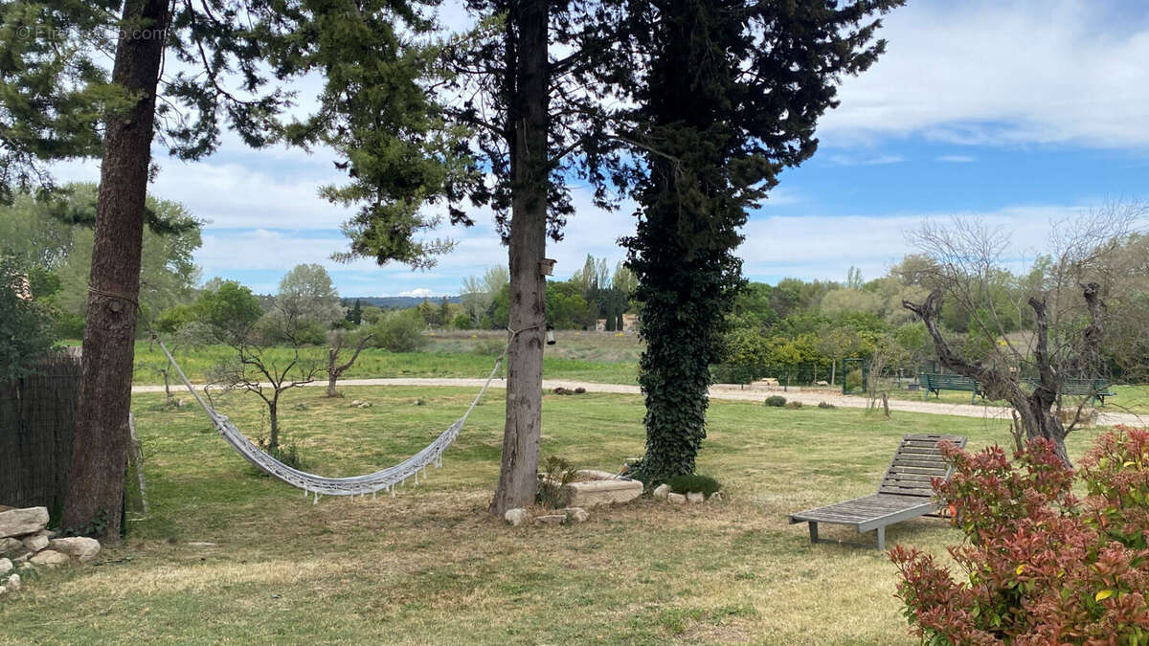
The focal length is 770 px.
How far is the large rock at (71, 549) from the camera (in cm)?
584.8
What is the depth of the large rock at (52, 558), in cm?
557.8
